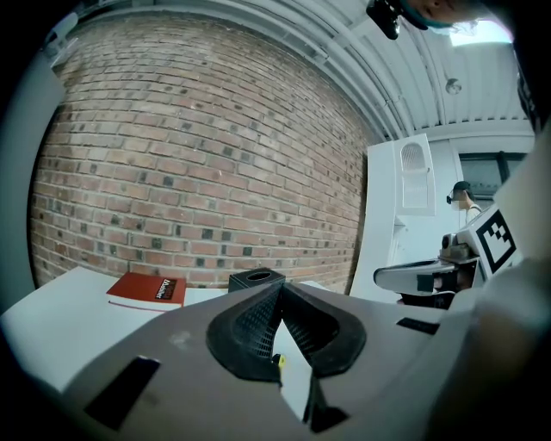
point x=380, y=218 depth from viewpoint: 33.8 in
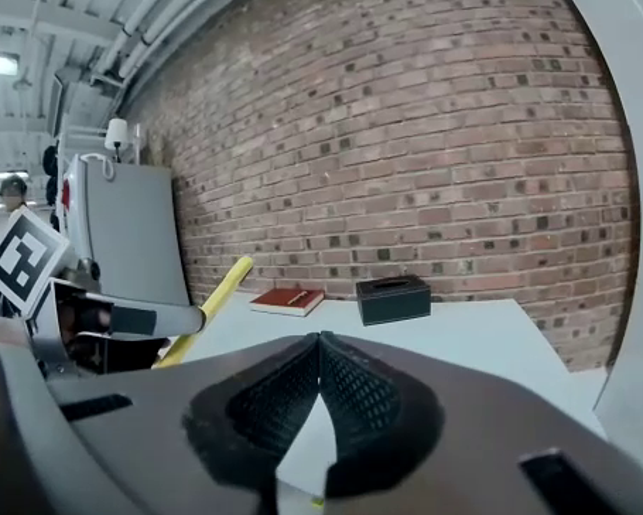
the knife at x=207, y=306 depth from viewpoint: 7.6 in
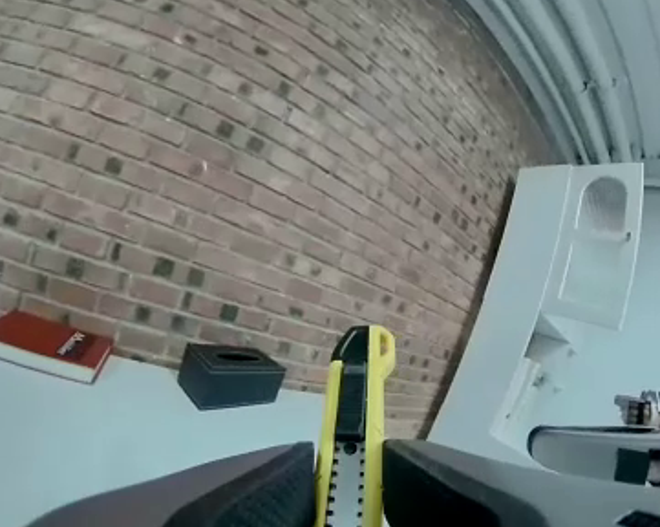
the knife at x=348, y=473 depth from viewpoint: 3.4 in
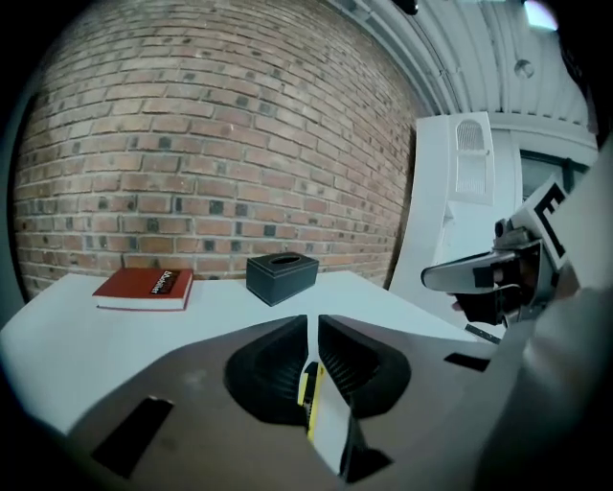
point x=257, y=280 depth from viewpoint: 14.4 in
